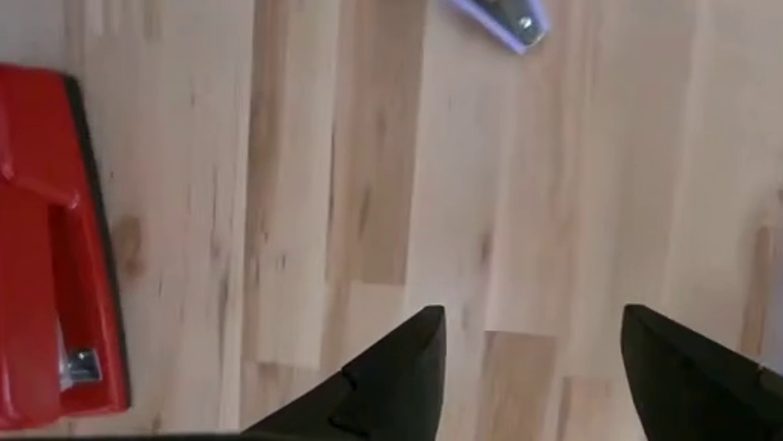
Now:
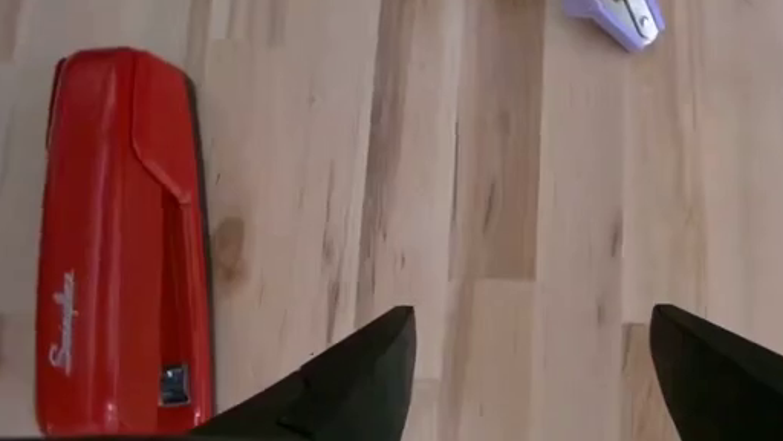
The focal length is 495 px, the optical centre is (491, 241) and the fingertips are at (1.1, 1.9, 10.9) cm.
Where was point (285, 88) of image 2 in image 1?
[166, 86]
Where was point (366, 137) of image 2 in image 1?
[246, 138]
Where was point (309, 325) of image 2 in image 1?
[204, 317]
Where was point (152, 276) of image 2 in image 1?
[40, 283]
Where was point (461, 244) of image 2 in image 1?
[337, 247]
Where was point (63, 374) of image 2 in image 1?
out of view
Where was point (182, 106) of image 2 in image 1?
[63, 112]
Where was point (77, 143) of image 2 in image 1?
out of view
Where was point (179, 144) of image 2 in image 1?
[61, 153]
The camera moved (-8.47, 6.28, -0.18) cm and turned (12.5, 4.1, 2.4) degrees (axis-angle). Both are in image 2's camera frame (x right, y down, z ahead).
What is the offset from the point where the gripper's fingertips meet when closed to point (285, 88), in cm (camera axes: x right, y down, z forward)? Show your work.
In image 1: (166, 86)
Lens distortion: small
Corrected for the turn = (166, 86) rotated by (-12.5, -4.1, -2.4) degrees = (123, 208)
Shift in x = 123 - 285 = -162 px
Pixels from centre = 123 - 491 = -368 px
Depth = (focal length * move right - pixels from centre * move ahead) / shift = (495 * (-8.47) - (-368) * (-0.18)) / (-162) = (-4192.65 - 66.24) / (-162) = -4258.89 / (-162) = 26.3 cm
Right of the camera = (x - centre x) * depth / focal length = (285 - 491) * 26.3 / 495 = -10.9 cm
Down from the camera = (y - centre y) * depth / focal length = (88 - 241) * 26.3 / 495 = -8.1 cm
From the fingertips = (right, down, depth) - fingertips = (-10.9, -8.1, 26.3) - (1.1, 1.9, 10.9) = (-12.0, -10.0, 15.4) cm
Between the fingers? no
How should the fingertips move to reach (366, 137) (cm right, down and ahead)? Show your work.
In image 1: (246, 138)
Lens distortion: small
Corrected for the turn = (246, 138) rotated by (-12.5, -4.1, -2.4) degrees = (203, 257)
Shift in x = 203 - 366 = -163 px
Pixels from centre = 203 - 491 = -288 px
Depth = (focal length * move right - pixels from centre * move ahead) / shift = (495 * (-8.47) - (-288) * (-0.18)) / (-163) = (-4192.65 - 51.84) / (-163) = -4244.49 / (-163) = 26.0 cm
Right of the camera = (x - centre x) * depth / focal length = (366 - 491) * 26.0 / 495 = -6.6 cm
Down from the camera = (y - centre y) * depth / focal length = (137 - 241) * 26.0 / 495 = -5.5 cm
From the fingertips = (right, down, depth) - fingertips = (-6.6, -5.5, 26.0) - (1.1, 1.9, 10.9) = (-7.7, -7.4, 15.1) cm
Between the fingers? no
